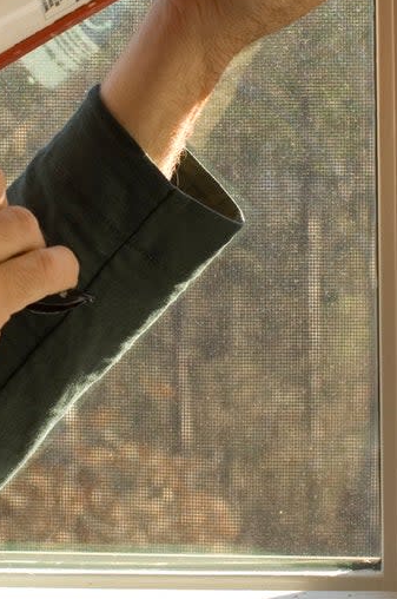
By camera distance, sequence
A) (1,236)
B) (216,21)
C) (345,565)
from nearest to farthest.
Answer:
(1,236), (216,21), (345,565)

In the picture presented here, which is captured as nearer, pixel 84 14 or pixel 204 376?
pixel 84 14

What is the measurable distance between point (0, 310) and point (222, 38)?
250 mm

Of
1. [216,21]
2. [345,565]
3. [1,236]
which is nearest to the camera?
[1,236]

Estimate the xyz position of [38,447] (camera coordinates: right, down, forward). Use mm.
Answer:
(-115, 105, 861)

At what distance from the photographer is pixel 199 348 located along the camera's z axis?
88 cm

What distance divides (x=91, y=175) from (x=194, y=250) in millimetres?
86

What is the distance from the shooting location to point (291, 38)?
851mm

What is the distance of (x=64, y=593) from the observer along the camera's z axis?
34.3 inches

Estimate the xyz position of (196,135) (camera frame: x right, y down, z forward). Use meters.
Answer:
(0.00, -0.12, 0.87)

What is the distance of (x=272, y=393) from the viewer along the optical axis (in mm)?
873

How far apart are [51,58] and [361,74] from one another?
0.74ft

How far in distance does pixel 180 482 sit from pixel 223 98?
284mm

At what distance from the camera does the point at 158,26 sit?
775 mm

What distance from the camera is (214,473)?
0.88 meters

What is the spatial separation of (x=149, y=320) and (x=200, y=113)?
0.50 ft

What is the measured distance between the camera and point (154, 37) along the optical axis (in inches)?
30.6

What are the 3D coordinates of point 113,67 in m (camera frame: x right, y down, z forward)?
(-0.06, -0.16, 0.81)

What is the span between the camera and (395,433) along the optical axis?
0.86m

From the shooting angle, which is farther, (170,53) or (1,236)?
(170,53)

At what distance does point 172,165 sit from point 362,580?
33 centimetres

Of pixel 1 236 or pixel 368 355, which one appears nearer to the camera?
pixel 1 236

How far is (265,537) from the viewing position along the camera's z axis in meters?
0.89
